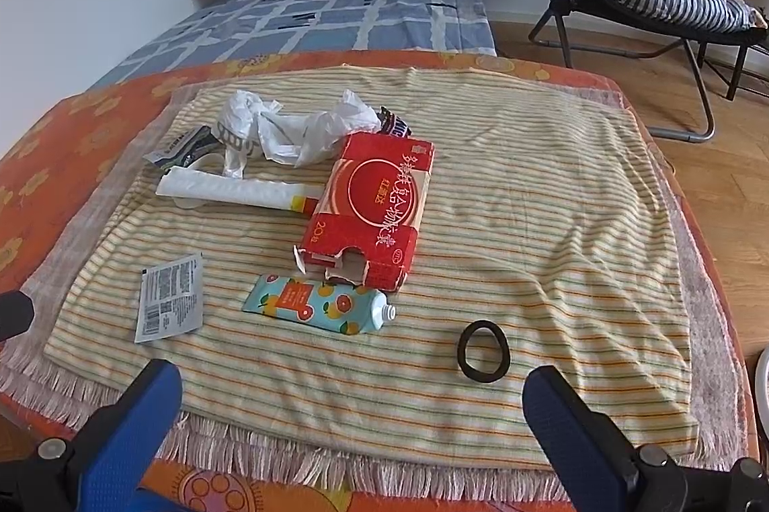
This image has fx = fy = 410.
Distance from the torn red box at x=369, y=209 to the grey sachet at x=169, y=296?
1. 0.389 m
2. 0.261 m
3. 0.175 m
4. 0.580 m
3
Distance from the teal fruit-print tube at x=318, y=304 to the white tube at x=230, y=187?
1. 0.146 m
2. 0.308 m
1
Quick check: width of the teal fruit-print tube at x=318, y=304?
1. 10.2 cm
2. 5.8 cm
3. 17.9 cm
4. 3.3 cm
4
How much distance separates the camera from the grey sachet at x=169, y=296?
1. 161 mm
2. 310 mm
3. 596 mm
2
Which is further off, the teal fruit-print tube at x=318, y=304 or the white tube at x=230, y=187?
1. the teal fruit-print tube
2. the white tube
2
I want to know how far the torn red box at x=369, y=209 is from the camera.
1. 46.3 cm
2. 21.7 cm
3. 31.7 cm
3
